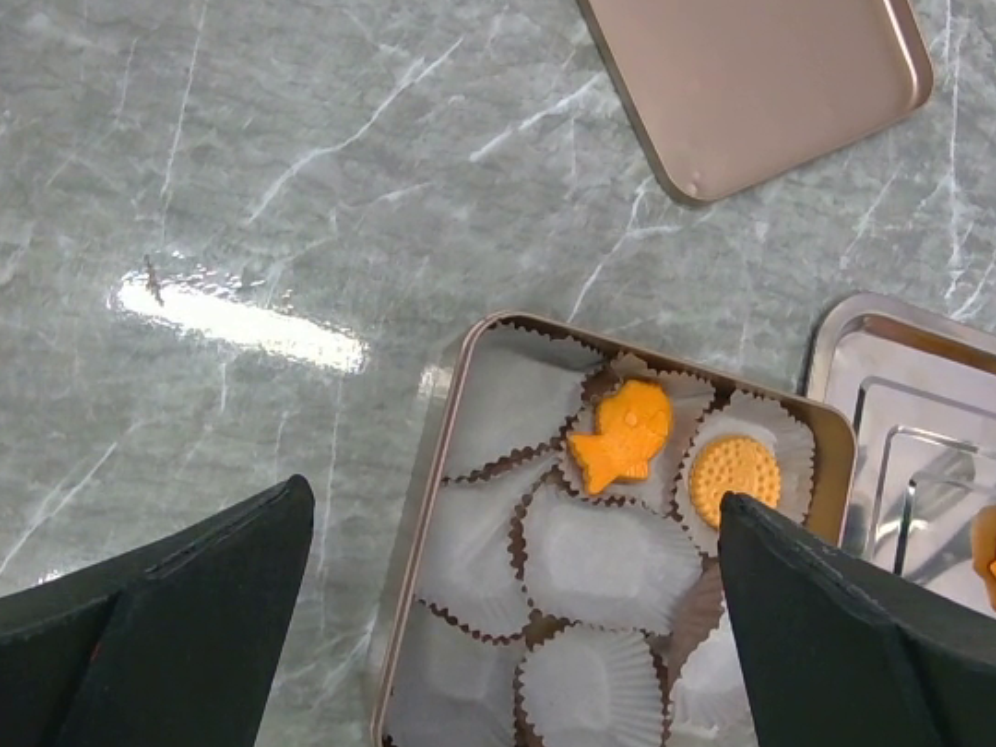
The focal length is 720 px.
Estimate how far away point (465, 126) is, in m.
0.33
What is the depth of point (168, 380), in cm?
29.4
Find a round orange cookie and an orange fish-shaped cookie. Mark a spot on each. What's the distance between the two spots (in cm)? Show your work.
Round orange cookie: at (735, 463), depth ≈ 35.4 cm
Orange fish-shaped cookie: at (637, 414), depth ≈ 33.4 cm
Gap across the image ≈ 5.6 cm
Depth gap = 35.4 - 33.4 = 2.0 cm
Distance = √(gap across the image² + depth gap²) = √(5.6² + 2.0²) = 5.9 cm
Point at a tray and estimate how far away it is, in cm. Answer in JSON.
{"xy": [947, 403], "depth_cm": 41.2}
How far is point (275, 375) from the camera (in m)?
0.31
